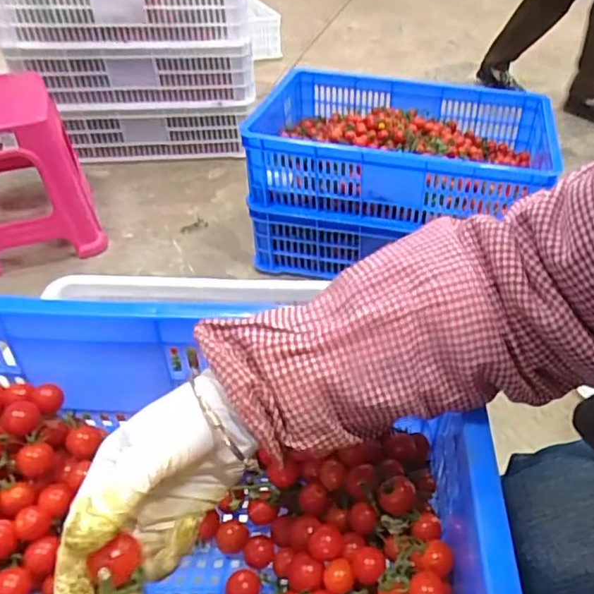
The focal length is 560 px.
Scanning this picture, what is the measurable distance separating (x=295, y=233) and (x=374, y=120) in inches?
12.53

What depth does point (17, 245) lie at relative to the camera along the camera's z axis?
1.31m

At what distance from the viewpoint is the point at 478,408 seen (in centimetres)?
36.1

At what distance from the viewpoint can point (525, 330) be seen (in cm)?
33.1

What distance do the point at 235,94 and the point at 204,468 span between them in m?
1.48

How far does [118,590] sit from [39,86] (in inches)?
55.31

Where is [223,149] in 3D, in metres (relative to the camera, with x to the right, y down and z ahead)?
(-0.216, -0.456, 1.771)

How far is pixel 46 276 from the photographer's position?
4.496 feet

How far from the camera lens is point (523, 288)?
1.037 feet

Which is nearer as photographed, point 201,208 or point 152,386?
point 152,386

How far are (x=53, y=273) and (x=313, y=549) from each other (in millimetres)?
1130

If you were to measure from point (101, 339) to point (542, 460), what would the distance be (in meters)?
0.35

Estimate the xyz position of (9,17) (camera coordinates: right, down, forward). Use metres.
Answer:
(-0.688, -0.683, 1.479)

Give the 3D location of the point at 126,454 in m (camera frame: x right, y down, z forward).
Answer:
(-0.087, 0.083, 0.315)

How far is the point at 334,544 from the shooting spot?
1.365 ft

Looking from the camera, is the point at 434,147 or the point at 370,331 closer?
the point at 370,331

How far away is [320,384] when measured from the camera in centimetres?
33.2

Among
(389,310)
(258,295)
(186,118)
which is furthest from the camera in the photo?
(186,118)

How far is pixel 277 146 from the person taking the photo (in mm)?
1093

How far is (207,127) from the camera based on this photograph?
1713 millimetres

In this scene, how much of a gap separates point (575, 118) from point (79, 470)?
2084 millimetres

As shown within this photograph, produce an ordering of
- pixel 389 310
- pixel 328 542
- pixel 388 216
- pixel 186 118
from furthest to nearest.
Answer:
pixel 186 118 > pixel 388 216 > pixel 328 542 > pixel 389 310
